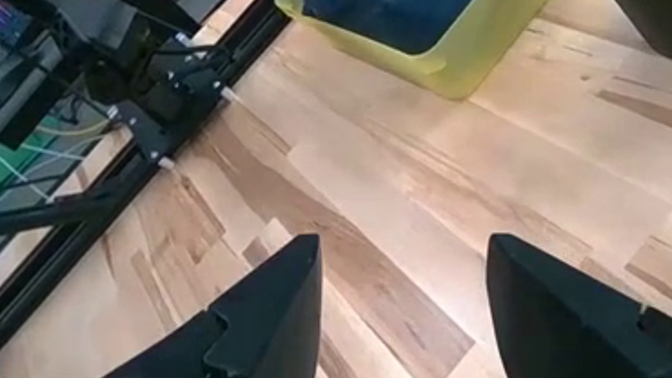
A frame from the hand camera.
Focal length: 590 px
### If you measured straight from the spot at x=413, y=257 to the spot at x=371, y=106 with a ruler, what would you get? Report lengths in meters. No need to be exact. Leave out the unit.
0.17

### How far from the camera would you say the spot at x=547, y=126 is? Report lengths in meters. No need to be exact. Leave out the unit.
0.41

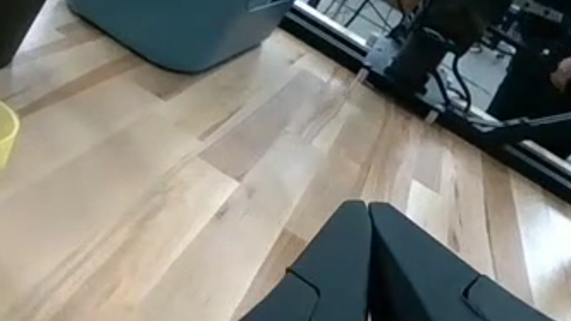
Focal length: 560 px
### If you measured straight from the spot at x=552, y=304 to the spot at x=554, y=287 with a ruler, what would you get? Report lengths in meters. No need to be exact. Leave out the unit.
0.04

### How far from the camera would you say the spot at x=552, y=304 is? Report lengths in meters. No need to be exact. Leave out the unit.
0.49

